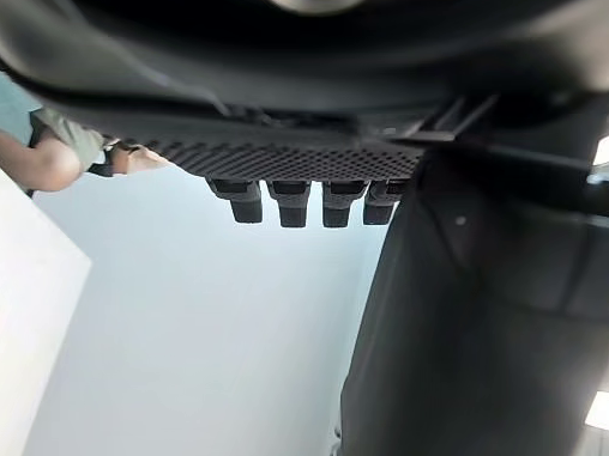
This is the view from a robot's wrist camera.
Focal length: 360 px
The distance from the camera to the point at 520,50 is 4.3 centimeters.
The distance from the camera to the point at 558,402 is 4.5 centimeters.
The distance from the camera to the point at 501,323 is 4.5 centimeters.
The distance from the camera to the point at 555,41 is 4.2 centimeters.
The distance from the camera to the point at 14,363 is 63.4 centimeters.
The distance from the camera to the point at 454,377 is 4.8 centimeters.
